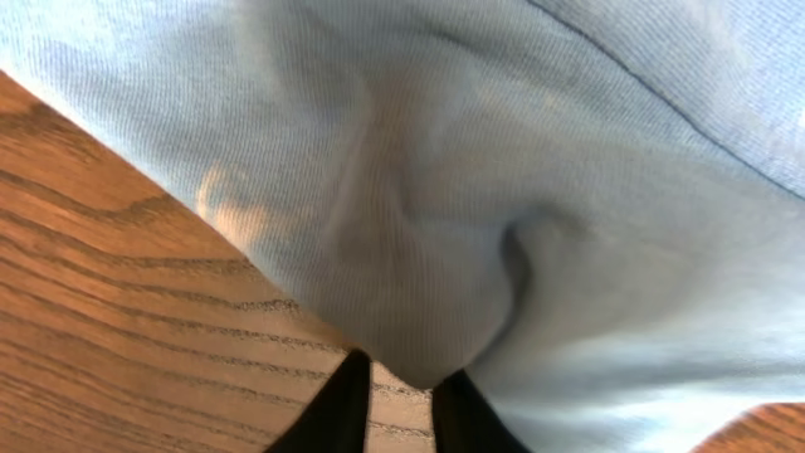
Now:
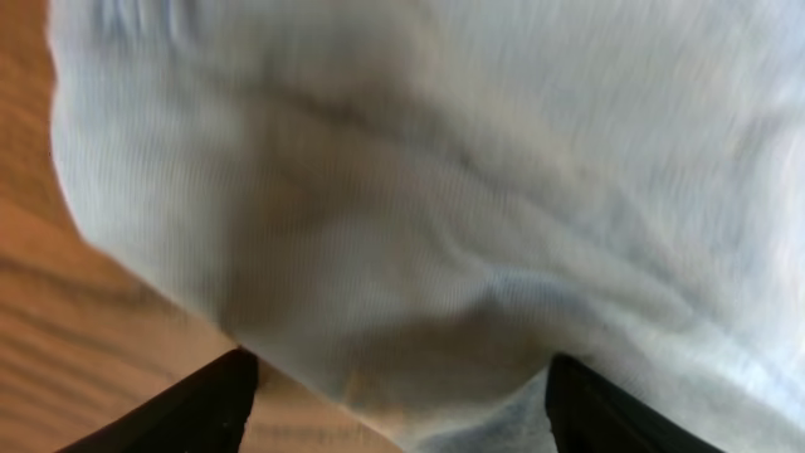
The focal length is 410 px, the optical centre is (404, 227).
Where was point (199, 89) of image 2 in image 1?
out of view
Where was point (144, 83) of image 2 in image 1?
out of view
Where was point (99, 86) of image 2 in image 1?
out of view
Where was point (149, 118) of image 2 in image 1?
out of view
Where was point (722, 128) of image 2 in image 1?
out of view
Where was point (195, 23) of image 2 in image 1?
out of view
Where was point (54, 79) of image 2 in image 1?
out of view
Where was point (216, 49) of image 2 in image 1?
out of view
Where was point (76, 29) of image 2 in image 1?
out of view
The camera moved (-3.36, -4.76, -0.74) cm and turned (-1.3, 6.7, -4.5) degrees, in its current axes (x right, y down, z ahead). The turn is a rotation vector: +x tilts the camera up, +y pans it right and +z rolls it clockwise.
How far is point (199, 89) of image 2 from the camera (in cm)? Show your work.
Match in image 1: out of view, so can't triangulate
Estimated depth ≈ 7.7 cm
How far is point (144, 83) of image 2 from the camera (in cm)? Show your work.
Match in image 1: out of view, so can't triangulate
Estimated depth ≈ 7.7 cm
